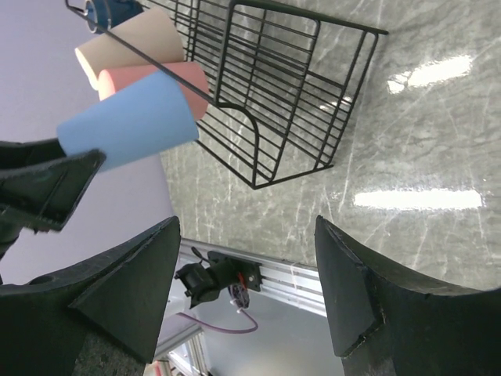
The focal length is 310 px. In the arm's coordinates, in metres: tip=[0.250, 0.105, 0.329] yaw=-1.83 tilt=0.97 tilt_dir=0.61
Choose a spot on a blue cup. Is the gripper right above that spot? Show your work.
Blue cup: pixel (146, 119)
Where the gripper would land: (460, 144)
Gap right in the image ≈ -0.207 m
Gap up in the image ≈ 0.032 m
Image right, in the arm's axes = (cos(yaw), sin(yaw)) = (cos(-1.83), sin(-1.83)) = (-0.256, -0.967)
Image up, in the arm's axes = (-sin(yaw), cos(yaw)) = (0.967, -0.256)
Move = gap right * image right + gap up * image up = -0.207 * (-0.256, -0.967) + 0.032 * (0.967, -0.256) = (0.084, 0.192) m
Goal = tip + move = (0.250, 0.105) + (0.084, 0.192) = (0.334, 0.297) m
Length of the move = sqrt(0.084^2 + 0.192^2) = 0.210 m
Lined up (within 0.02 m)? 0.210 >= 0.02, so no
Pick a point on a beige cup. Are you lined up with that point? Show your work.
Beige cup: pixel (150, 31)
Where the gripper would land: (460, 144)
Gap right in the image ≈ -0.339 m
Gap up in the image ≈ 0.137 m
Image right, in the arm's axes = (cos(yaw), sin(yaw)) = (cos(-1.83), sin(-1.83)) = (-0.256, -0.967)
Image up, in the arm's axes = (-sin(yaw), cos(yaw)) = (0.967, -0.256)
Move = gap right * image right + gap up * image up = -0.339 * (-0.256, -0.967) + 0.137 * (0.967, -0.256) = (0.219, 0.293) m
Goal = tip + move = (0.250, 0.105) + (0.219, 0.293) = (0.469, 0.398) m
Length of the move = sqrt(0.219^2 + 0.293^2) = 0.366 m
Lined up (within 0.02 m)? 0.366 >= 0.02, so no
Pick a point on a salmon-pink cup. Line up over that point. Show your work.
Salmon-pink cup: pixel (115, 78)
Where the gripper would land: (460, 144)
Gap right in the image ≈ -0.310 m
Gap up in the image ≈ 0.074 m
Image right, in the arm's axes = (cos(yaw), sin(yaw)) = (cos(-1.83), sin(-1.83)) = (-0.256, -0.967)
Image up, in the arm's axes = (-sin(yaw), cos(yaw)) = (0.967, -0.256)
Move = gap right * image right + gap up * image up = -0.310 * (-0.256, -0.967) + 0.074 * (0.967, -0.256) = (0.151, 0.281) m
Goal = tip + move = (0.250, 0.105) + (0.151, 0.281) = (0.401, 0.386) m
Length of the move = sqrt(0.151^2 + 0.281^2) = 0.319 m
Lined up before moving (within 0.02 m)? 0.319 >= 0.02, so no
